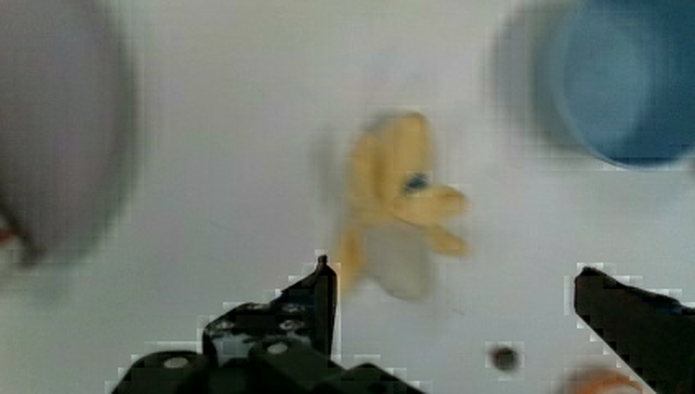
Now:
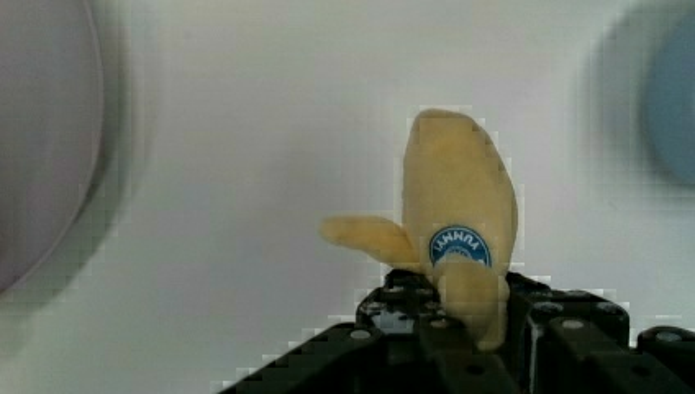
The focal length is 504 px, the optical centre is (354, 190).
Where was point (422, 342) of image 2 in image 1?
on the gripper
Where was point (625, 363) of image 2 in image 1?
on the gripper
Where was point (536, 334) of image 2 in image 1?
on the gripper
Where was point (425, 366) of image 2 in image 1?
on the gripper
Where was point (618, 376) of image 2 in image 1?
on the gripper
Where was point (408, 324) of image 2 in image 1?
on the gripper
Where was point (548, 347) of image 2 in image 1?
on the gripper
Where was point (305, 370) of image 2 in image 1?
on the gripper
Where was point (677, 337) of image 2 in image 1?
on the gripper
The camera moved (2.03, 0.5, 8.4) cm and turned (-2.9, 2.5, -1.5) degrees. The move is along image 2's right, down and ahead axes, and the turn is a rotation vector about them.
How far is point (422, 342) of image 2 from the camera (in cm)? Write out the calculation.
Match in image 1: it moves with the camera, so can't triangulate
Depth ≈ 10.6 cm
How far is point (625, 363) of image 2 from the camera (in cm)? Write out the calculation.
Match in image 1: it moves with the camera, so can't triangulate
Depth ≈ 9.1 cm
